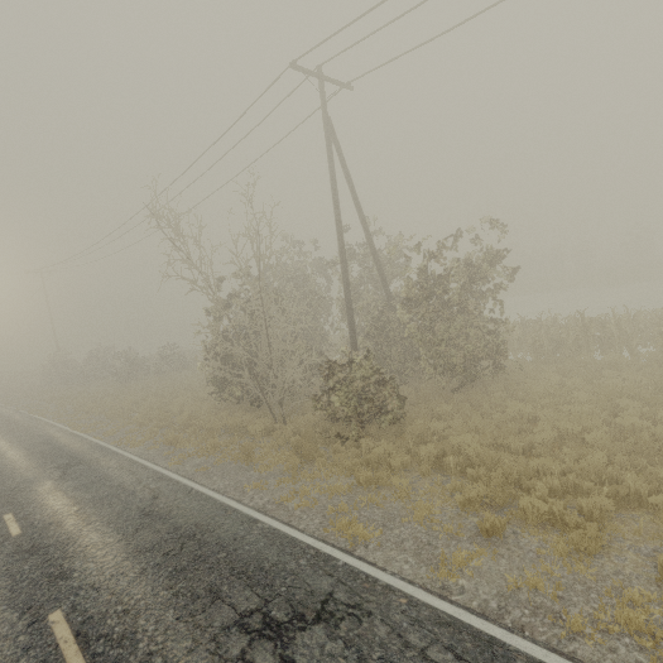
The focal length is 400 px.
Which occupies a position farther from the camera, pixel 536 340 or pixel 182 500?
pixel 536 340

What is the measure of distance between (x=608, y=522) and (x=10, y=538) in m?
12.2

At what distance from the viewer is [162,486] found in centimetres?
1056

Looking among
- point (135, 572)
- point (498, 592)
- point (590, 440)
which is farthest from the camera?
point (590, 440)

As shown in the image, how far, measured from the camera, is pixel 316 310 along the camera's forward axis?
21.3 metres

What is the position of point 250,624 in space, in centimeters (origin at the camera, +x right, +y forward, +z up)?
(-111, 537, -402)

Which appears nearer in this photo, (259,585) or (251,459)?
(259,585)

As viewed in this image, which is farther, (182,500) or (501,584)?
(182,500)

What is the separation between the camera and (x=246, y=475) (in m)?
10.8

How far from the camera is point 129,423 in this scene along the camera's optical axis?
738 inches

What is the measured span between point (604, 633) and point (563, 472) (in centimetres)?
387

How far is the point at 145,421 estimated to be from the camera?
60.7 ft

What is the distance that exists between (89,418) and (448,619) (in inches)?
874

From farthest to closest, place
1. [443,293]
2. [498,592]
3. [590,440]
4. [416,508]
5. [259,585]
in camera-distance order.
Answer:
1. [443,293]
2. [590,440]
3. [416,508]
4. [259,585]
5. [498,592]

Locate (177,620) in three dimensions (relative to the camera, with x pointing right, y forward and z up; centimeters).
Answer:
(-223, 562, -418)

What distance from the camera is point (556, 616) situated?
507 cm

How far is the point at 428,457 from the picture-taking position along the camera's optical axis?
391 inches

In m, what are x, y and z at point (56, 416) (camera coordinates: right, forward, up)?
(-17.18, 24.34, -5.33)

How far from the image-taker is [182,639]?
17.3ft

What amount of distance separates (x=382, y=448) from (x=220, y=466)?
5.02m
